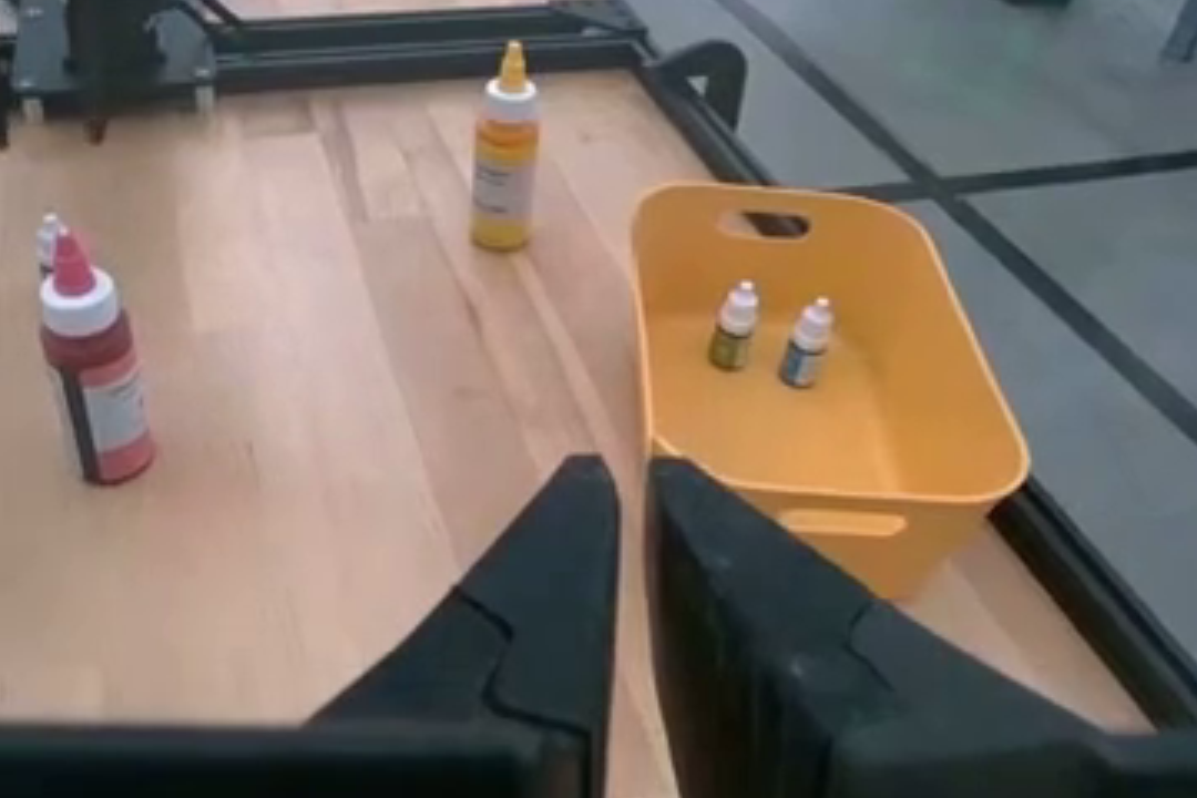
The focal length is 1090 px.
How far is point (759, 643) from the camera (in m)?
0.071
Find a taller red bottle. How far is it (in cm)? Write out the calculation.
Position in the image: (91, 347)
Edge pixels: (51, 366), (135, 345)
Size in pixels = √((135 - 51)² + (366 - 345)²) = 87 px
Real size ≈ 3.3 cm
Distance from the camera = focal length · real size / size in pixels = 1090 · 3.3 / 87 = 41.3 cm
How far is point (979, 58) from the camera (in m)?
3.019
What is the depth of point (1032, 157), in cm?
256.3
